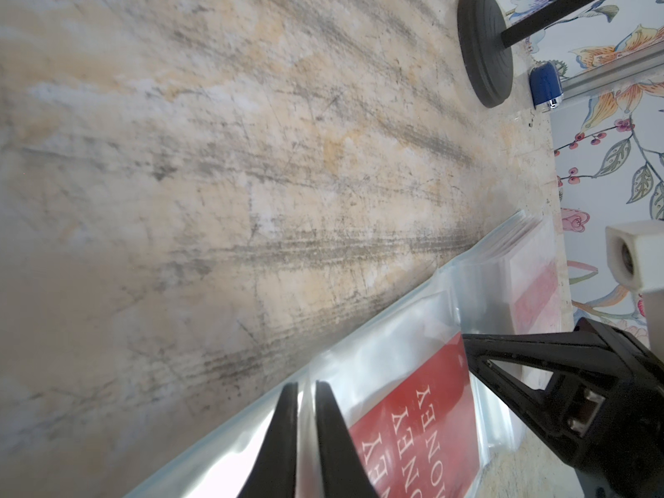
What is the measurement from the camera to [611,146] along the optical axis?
596 millimetres

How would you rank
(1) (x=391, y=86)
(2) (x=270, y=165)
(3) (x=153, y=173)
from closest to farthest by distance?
(3) (x=153, y=173) → (2) (x=270, y=165) → (1) (x=391, y=86)

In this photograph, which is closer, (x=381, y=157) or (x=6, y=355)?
(x=6, y=355)

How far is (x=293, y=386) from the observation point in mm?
91

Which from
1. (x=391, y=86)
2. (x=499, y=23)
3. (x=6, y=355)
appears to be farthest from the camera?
(x=499, y=23)

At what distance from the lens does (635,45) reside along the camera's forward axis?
529 mm

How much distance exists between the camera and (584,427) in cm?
16.9

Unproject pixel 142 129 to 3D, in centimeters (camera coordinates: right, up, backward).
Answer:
(-6.0, 3.5, -8.2)

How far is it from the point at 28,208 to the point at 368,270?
0.13 meters

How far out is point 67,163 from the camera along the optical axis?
69mm

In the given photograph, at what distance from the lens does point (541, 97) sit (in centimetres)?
48.2

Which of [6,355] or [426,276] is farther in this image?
[426,276]

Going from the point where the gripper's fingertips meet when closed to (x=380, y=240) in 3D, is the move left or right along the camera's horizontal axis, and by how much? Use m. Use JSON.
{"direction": "right", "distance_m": 0.036}

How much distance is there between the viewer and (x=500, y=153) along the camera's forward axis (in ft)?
1.13

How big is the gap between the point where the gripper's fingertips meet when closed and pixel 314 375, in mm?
23

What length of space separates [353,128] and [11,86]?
13.3 cm

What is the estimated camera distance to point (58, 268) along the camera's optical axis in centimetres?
6.7

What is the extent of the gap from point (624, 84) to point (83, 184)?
0.85 meters

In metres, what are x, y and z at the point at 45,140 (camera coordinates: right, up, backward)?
(-0.075, 0.027, -0.066)

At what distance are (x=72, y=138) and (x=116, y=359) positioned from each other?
5.9 cm

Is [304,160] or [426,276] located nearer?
[304,160]

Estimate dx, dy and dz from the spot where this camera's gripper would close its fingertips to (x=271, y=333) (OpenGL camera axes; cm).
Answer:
(-1.6, 1.7, -1.4)

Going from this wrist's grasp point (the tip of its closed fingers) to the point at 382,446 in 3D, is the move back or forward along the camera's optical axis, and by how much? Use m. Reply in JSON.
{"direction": "forward", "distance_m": 0.034}

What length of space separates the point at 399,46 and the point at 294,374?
0.685 ft

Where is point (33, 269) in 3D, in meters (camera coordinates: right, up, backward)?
(-0.075, -0.005, -0.064)

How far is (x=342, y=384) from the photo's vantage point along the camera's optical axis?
0.406ft

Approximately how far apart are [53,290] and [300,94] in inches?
4.55
